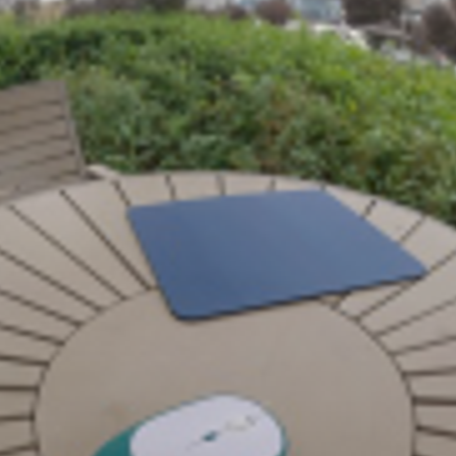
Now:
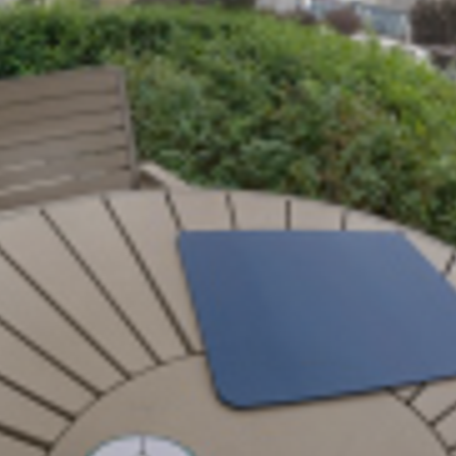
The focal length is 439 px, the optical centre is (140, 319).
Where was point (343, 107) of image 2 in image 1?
[277, 95]
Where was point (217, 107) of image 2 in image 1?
[156, 109]
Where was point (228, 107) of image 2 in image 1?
[165, 108]
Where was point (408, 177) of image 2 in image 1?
[343, 152]
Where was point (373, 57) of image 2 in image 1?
[303, 43]
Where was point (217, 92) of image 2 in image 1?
[154, 94]
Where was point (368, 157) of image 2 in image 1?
[303, 139]
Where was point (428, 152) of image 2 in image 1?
[362, 127]
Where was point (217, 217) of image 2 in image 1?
[159, 193]
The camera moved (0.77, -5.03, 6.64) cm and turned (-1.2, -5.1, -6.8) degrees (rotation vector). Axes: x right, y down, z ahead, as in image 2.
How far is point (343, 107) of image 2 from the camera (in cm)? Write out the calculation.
In image 1: (277, 95)
Lens distortion: too large to triangulate
Depth ≈ 156.1 cm
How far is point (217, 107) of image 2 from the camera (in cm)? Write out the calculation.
In image 1: (156, 109)
Lens distortion: too large to triangulate
Depth ≈ 205.1 cm
